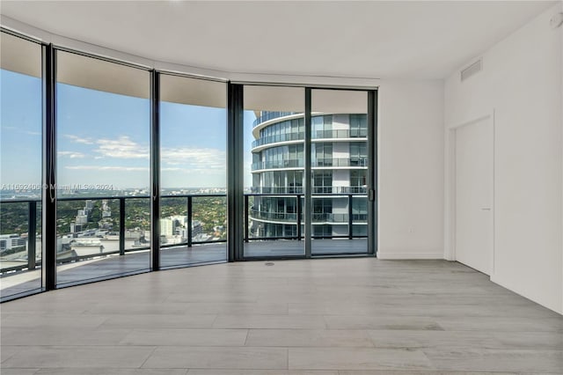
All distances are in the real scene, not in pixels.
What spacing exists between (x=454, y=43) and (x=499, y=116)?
1.00 metres

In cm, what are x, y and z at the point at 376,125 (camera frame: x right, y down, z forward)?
(152, -99, 493)

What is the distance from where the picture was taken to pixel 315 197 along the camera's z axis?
512 centimetres

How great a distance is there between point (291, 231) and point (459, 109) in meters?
3.33

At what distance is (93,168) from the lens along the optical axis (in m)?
3.84

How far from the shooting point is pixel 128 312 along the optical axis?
2.76m

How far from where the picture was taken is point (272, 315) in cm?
269

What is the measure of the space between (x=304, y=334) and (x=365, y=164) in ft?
11.1

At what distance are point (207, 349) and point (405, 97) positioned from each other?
4.46 m

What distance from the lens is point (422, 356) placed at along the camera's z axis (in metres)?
2.05

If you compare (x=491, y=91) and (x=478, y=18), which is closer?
(x=478, y=18)

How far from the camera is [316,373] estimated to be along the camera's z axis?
186 cm

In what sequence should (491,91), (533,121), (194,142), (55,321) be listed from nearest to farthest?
1. (55,321)
2. (533,121)
3. (491,91)
4. (194,142)

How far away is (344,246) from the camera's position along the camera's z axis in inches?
220

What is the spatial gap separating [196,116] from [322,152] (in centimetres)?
203

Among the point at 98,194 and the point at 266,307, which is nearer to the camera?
the point at 266,307

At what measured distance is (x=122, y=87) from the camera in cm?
406

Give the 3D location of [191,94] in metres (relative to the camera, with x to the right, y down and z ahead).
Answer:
(-1.32, -1.36, 4.52)

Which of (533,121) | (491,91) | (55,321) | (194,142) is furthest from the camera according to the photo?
(194,142)

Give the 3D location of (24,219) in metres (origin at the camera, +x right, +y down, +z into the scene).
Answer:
(-2.84, 0.35, 3.41)

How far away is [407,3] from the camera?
110 inches

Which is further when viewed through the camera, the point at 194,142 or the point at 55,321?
the point at 194,142

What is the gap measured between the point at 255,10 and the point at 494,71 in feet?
9.54
